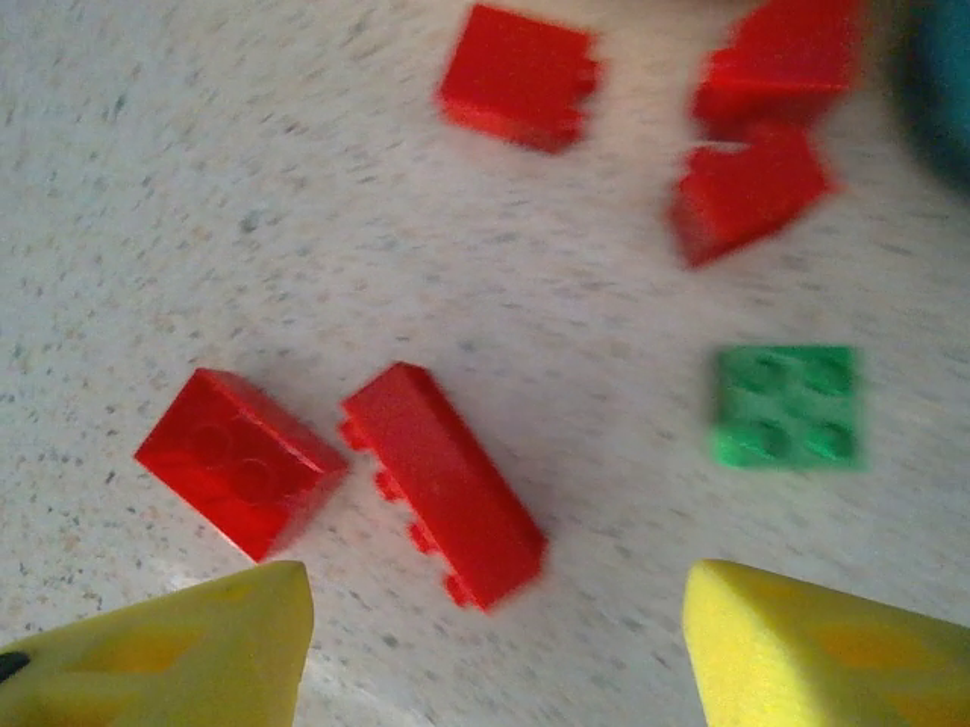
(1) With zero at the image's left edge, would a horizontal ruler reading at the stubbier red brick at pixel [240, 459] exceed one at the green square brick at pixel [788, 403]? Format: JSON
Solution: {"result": "no"}
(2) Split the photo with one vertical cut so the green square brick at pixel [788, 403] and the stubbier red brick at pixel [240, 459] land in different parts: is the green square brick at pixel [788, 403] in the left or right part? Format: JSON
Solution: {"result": "right"}
